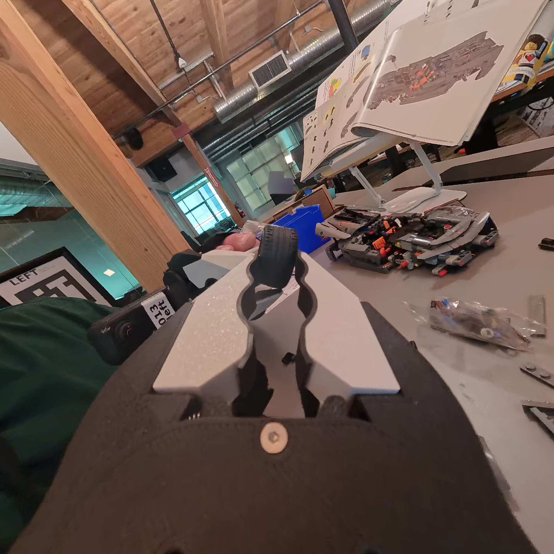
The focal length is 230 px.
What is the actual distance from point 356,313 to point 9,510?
312mm

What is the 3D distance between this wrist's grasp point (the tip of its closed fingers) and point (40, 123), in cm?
92.8

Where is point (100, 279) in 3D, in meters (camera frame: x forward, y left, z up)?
(3.278, 2.484, -0.031)

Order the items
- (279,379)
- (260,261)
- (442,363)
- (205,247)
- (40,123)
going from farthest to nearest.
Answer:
1. (40,123)
2. (279,379)
3. (205,247)
4. (442,363)
5. (260,261)

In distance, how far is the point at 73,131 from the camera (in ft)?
2.182

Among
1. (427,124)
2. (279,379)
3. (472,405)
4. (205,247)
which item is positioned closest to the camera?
(472,405)

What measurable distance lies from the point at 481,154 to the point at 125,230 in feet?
3.427

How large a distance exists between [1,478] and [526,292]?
1.595 ft

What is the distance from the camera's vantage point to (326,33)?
13.551ft

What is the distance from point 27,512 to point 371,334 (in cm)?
31.2

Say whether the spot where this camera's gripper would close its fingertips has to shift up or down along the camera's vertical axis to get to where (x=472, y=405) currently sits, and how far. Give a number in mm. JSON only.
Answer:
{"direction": "down", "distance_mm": 106}

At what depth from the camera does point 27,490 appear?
0.199 m

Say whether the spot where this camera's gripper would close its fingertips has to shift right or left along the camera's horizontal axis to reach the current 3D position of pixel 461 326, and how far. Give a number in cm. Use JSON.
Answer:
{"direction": "right", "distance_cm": 16.4}

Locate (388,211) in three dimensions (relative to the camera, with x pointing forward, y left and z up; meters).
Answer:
(0.571, -0.273, 0.161)

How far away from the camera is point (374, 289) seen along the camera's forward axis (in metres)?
0.347

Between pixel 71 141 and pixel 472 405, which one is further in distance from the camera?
pixel 71 141

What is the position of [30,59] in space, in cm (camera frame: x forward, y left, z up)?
(61.5, 65.2, 57.4)

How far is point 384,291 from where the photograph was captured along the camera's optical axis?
0.331m

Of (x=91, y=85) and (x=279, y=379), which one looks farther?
(x=91, y=85)

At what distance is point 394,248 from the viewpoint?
14.20 inches

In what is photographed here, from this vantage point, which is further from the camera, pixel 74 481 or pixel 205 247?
pixel 205 247

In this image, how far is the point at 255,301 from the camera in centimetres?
11.0

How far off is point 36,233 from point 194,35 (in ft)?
11.666

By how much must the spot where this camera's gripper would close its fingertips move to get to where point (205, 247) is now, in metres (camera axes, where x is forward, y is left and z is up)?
(0.107, 0.081, 0.018)

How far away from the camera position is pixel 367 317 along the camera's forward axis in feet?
0.284

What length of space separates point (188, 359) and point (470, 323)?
0.235 meters

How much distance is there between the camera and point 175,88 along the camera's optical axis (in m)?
4.251
